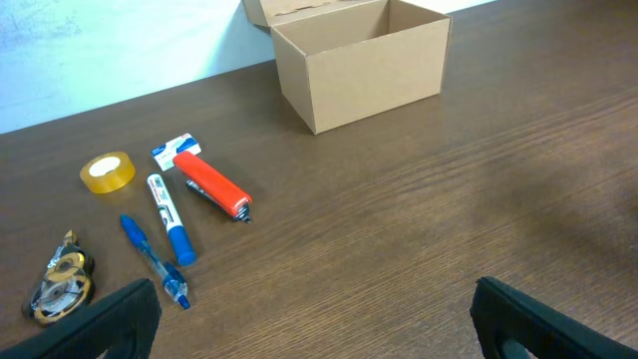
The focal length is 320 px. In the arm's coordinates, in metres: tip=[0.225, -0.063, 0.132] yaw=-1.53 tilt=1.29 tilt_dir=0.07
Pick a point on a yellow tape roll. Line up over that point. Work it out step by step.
Yellow tape roll: pixel (107, 173)
Going straight down, the gripper lands: below the image
Gap right in the image: about -0.256 m
Gap up in the image: about 0.230 m
Image right, in the arm's axes = (cos(yaw), sin(yaw)) = (cos(-1.53), sin(-1.53)) = (0.041, -0.999)
Image up, in the arm's axes = (-sin(yaw), cos(yaw)) = (0.999, 0.041)
Move = gap right * image right + gap up * image up = -0.256 * (0.041, -0.999) + 0.230 * (0.999, 0.041) = (0.219, 0.265) m
New position = tip + move = (0.225, -0.063) + (0.219, 0.265) = (0.444, 0.202) m
Length of the move = sqrt(0.219^2 + 0.265^2) = 0.344 m
Lined up to begin with (within 0.02 m)? 0.344 >= 0.02, so no
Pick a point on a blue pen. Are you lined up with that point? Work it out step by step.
Blue pen: pixel (173, 282)
Going straight down, the gripper lands: below the image
Gap right in the image: about -0.131 m
Gap up in the image: about 0.090 m
Image right, in the arm's axes = (cos(yaw), sin(yaw)) = (cos(-1.53), sin(-1.53)) = (0.041, -0.999)
Image up, in the arm's axes = (-sin(yaw), cos(yaw)) = (0.999, 0.041)
Move = gap right * image right + gap up * image up = -0.131 * (0.041, -0.999) + 0.090 * (0.999, 0.041) = (0.085, 0.135) m
New position = tip + move = (0.225, -0.063) + (0.085, 0.135) = (0.310, 0.072) m
Length of the move = sqrt(0.085^2 + 0.135^2) = 0.160 m
Lined up (within 0.02 m)? 0.160 >= 0.02, so no
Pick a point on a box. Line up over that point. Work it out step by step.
Box: pixel (362, 48)
Going straight down, the gripper lands: below the image
Gap right in the image: about 0.044 m
Gap up in the image: about 0.321 m
Image right, in the arm's axes = (cos(yaw), sin(yaw)) = (cos(-1.53), sin(-1.53)) = (0.041, -0.999)
Image up, in the arm's axes = (-sin(yaw), cos(yaw)) = (0.999, 0.041)
Move = gap right * image right + gap up * image up = 0.044 * (0.041, -0.999) + 0.321 * (0.999, 0.041) = (0.322, -0.031) m
New position = tip + move = (0.225, -0.063) + (0.322, -0.031) = (0.547, -0.094) m
Length of the move = sqrt(0.322^2 + (-0.031)^2) = 0.323 m
Lined up to begin with (within 0.02 m)? 0.323 >= 0.02, so no
